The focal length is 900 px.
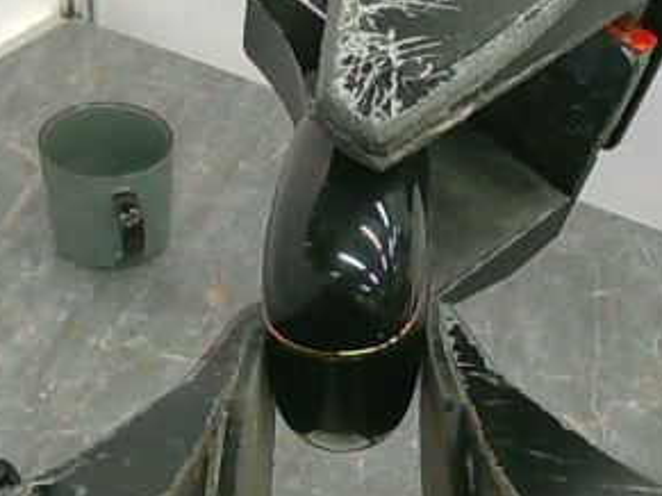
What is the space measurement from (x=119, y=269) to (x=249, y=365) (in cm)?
54.0

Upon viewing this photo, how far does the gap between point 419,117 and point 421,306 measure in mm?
26

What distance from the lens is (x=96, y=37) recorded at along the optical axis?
0.881 meters

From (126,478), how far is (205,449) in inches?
0.40

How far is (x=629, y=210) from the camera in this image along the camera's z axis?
803 mm

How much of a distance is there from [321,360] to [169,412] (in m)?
0.026

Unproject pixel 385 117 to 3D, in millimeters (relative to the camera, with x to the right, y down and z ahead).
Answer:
(7, -18, 119)

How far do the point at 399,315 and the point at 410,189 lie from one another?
0.064ft

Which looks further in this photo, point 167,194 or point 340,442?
point 167,194

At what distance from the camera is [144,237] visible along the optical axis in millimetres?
588

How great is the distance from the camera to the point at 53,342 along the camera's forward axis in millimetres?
583

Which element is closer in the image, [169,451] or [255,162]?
[169,451]

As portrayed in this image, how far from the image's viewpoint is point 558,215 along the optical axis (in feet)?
0.648

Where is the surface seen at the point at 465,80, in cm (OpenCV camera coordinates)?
(1.9, -2.4, 12.6)

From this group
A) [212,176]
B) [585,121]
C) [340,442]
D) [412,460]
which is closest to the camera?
[340,442]

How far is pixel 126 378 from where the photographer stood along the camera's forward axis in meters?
0.567

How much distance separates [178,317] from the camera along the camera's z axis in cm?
61.1

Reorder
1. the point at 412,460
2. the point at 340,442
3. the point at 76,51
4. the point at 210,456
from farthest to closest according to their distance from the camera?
the point at 76,51 → the point at 412,460 → the point at 340,442 → the point at 210,456

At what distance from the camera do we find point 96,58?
851 mm

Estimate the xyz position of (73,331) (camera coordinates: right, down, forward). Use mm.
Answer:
(-168, 54, 592)

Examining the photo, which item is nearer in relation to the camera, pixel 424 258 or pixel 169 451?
pixel 169 451

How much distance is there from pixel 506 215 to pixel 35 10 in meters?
0.827

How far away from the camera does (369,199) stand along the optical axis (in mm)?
121
